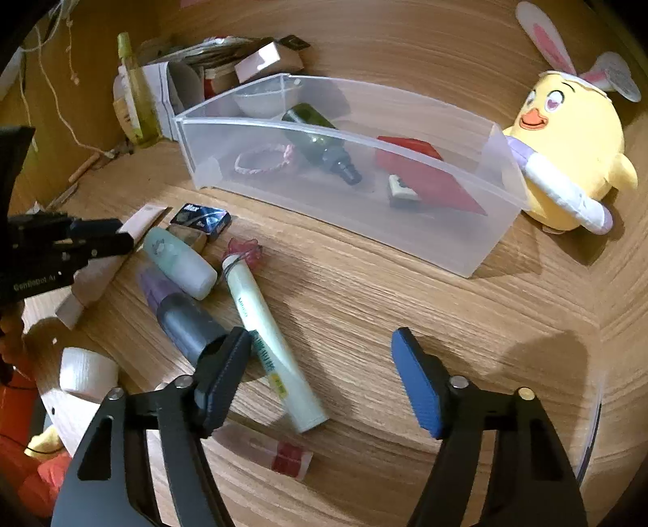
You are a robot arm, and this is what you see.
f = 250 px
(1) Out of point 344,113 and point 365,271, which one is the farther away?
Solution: Point 344,113 is further.
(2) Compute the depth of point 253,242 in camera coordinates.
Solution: It's 0.172 m away.
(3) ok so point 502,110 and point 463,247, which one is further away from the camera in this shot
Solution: The more distant is point 502,110.
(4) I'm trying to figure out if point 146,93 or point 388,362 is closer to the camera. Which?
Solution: That would be point 388,362.
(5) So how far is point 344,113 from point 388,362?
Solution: Around 0.262 m, point to point.
